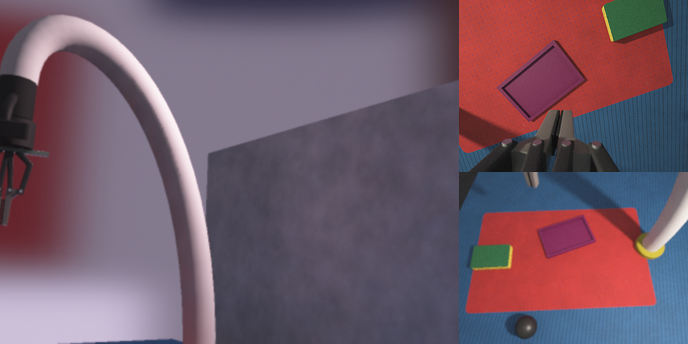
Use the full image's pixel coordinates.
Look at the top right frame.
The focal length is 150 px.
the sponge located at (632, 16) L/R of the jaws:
right
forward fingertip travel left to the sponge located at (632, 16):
20.6 centimetres
